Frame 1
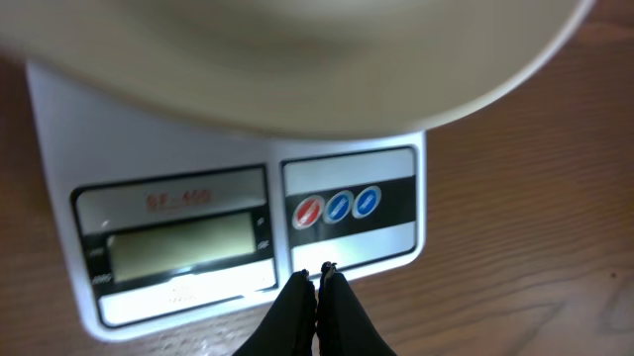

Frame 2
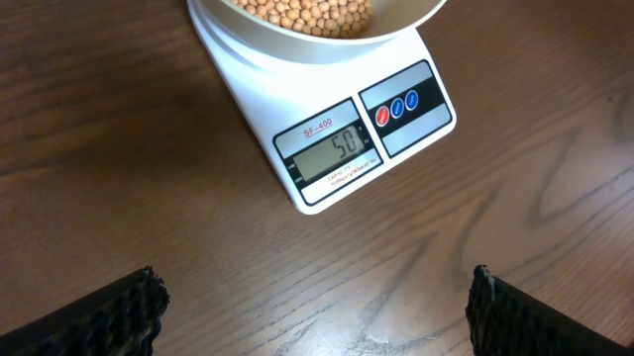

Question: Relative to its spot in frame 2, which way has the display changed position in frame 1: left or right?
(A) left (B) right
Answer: A

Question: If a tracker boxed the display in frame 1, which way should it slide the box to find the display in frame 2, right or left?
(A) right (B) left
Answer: A

